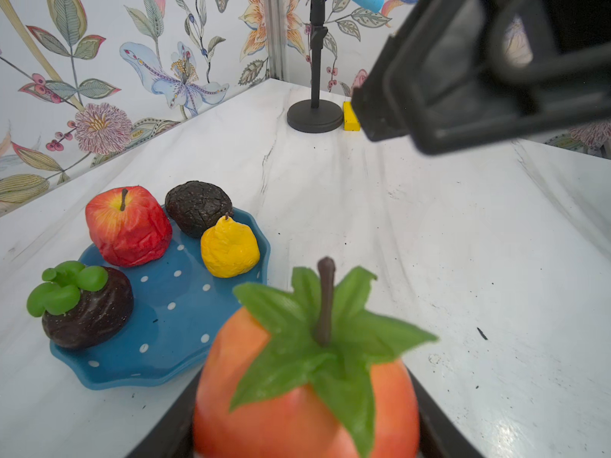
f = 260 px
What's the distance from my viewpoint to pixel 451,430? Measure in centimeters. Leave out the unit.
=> 6.2
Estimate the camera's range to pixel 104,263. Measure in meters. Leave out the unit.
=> 0.270
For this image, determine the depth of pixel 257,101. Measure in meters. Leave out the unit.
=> 0.573
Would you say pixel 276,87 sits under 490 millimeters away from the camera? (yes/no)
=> no
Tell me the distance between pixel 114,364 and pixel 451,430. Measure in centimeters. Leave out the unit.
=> 24.8
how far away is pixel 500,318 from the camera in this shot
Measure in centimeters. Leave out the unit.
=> 24.5
